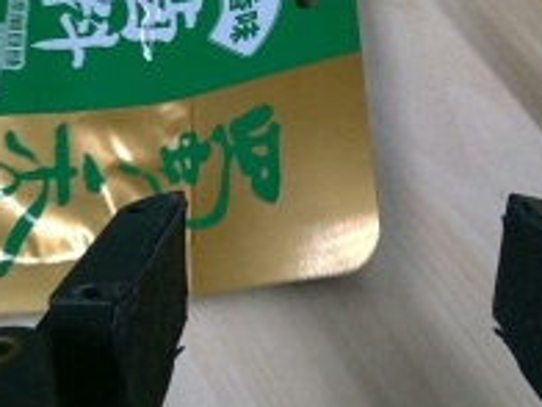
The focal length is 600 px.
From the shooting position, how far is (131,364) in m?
0.07

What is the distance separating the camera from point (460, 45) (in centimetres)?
17.4

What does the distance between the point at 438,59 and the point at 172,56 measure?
0.08 meters

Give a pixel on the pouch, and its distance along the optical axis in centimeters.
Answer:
(253,178), 16.0 centimeters

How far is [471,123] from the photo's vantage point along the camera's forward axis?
0.17 meters

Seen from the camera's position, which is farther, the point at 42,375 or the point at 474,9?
the point at 474,9

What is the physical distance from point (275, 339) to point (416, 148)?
6.5cm

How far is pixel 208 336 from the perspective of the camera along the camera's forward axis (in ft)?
0.54

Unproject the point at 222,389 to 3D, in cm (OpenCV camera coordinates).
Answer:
(-1.3, 4.8, 15.9)

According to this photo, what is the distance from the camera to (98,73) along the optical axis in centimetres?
18.0

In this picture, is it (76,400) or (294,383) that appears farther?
(294,383)

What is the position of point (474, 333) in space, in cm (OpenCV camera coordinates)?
(5.1, 3.3, 15.1)

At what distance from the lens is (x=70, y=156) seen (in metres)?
0.17

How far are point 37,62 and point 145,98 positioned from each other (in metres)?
0.04

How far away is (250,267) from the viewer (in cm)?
15.5

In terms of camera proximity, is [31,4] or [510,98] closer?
[510,98]

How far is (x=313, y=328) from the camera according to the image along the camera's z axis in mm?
159

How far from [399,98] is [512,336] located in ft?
0.31
